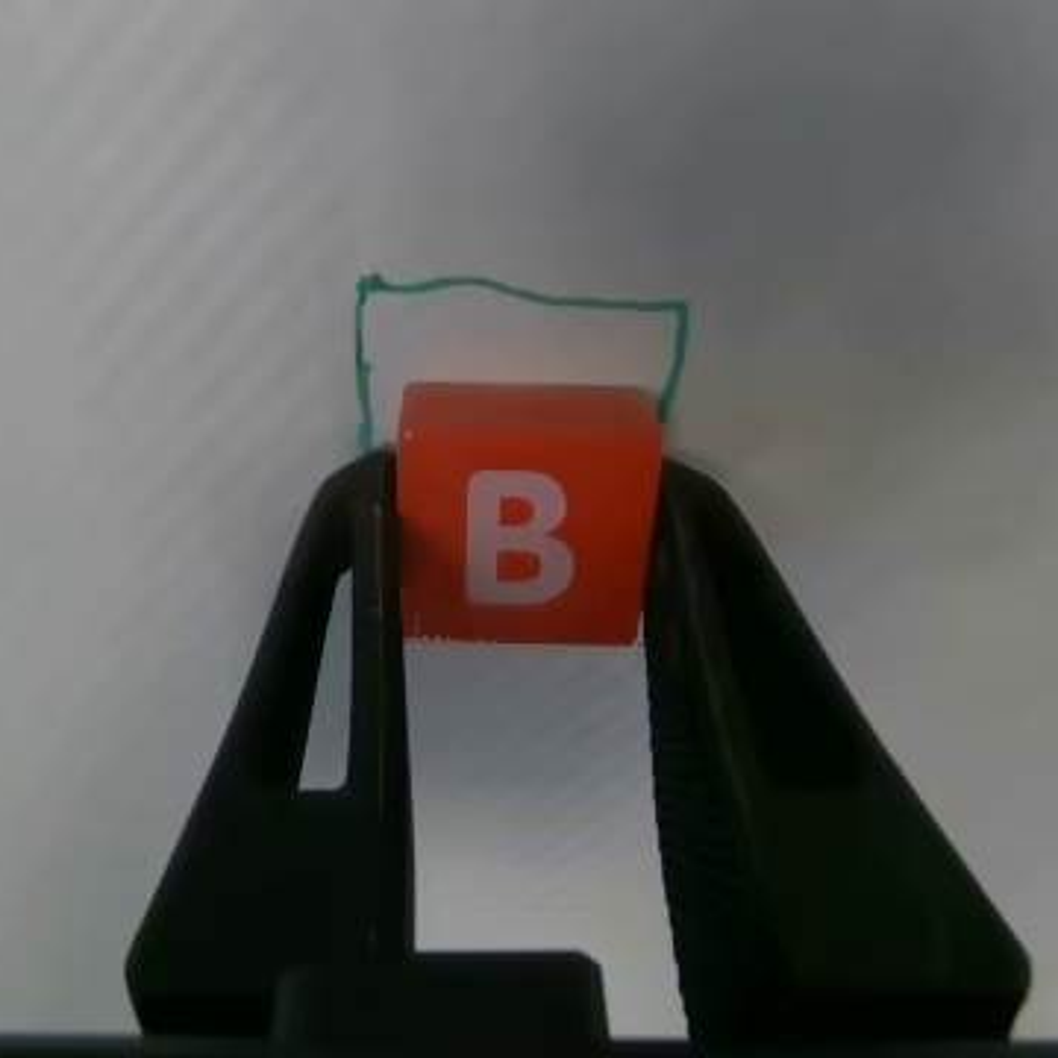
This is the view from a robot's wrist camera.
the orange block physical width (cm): 2.9
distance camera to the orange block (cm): 10.8
